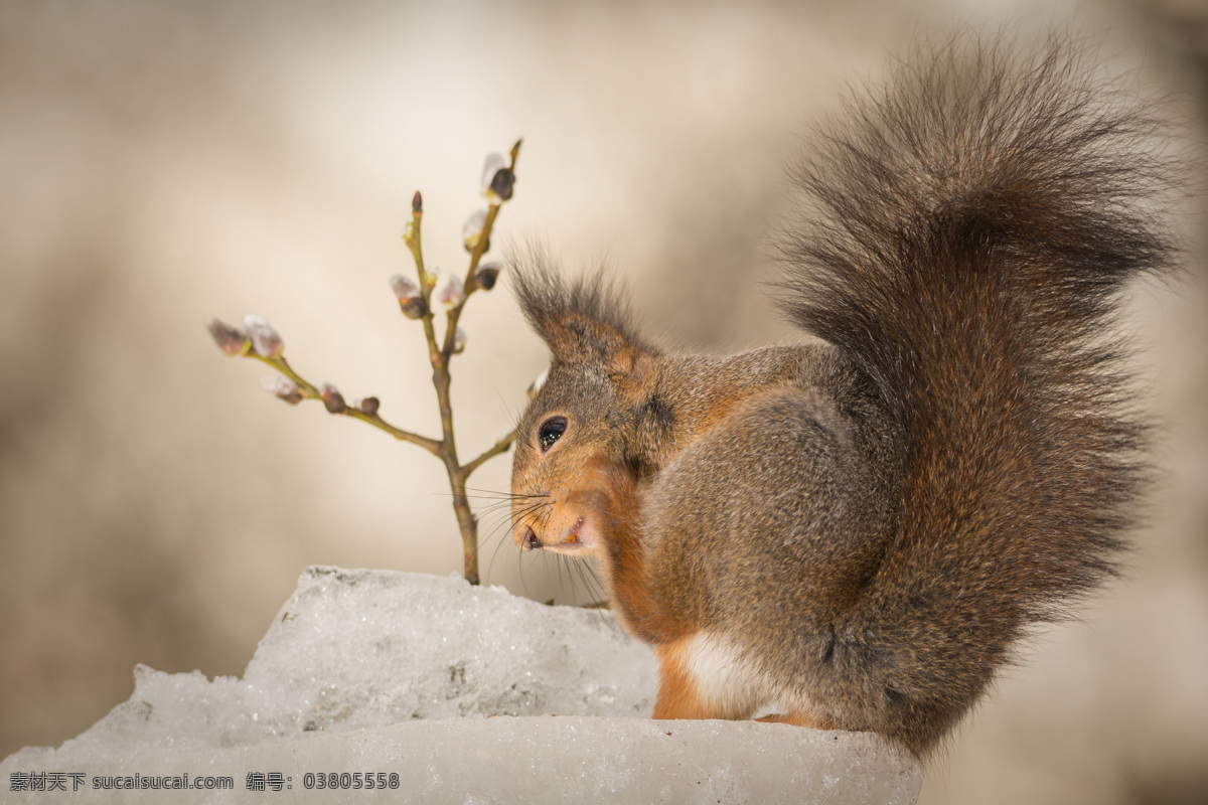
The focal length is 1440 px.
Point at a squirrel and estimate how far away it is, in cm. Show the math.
Position in the image: (878, 413)
Opposite edges: (656, 717), (1129, 104)
Span in the image = √((1129 - 656)² + (717 - 104)²) = 774 px
True span ≈ 20.0 cm
Depth = focal length × true span / span in the image = 1440 × 20.0 / 774 = 37.2 cm
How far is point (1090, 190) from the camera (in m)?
0.366
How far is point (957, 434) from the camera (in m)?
0.365
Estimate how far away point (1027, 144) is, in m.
0.372
